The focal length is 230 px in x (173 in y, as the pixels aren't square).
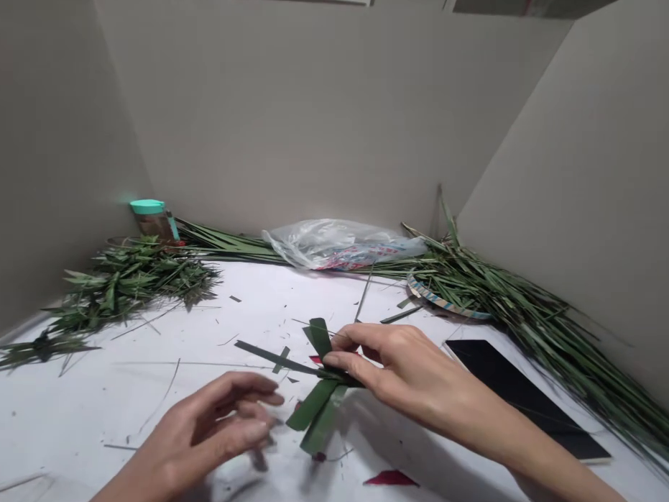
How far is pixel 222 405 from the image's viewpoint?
190 mm

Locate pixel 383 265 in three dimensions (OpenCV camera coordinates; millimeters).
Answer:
(117, 47, 579)

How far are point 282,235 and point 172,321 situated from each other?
311mm

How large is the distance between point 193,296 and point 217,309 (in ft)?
0.191

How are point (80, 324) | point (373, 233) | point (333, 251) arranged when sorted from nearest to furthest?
point (80, 324), point (333, 251), point (373, 233)

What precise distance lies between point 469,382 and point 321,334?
4.18 inches

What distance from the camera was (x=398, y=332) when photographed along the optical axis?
177 millimetres

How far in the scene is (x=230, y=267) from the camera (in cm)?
51.6

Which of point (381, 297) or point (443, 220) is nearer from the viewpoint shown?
point (381, 297)

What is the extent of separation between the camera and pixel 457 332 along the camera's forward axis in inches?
16.73

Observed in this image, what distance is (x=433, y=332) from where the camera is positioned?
0.414m

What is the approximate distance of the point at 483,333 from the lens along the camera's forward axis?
1.416 ft

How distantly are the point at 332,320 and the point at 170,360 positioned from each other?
25.0cm

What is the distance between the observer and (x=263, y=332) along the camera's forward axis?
0.351 metres

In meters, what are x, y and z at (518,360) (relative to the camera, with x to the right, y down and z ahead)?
(0.272, 0.219, 0.387)

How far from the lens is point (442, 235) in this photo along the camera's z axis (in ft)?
2.217

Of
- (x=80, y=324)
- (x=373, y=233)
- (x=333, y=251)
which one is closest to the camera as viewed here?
(x=80, y=324)

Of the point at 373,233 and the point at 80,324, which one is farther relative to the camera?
the point at 373,233

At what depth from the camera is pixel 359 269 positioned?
21.69 inches

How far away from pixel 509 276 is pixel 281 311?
44.1 centimetres

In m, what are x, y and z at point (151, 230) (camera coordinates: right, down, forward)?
(-0.429, -0.065, 0.476)

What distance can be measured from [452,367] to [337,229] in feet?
1.271
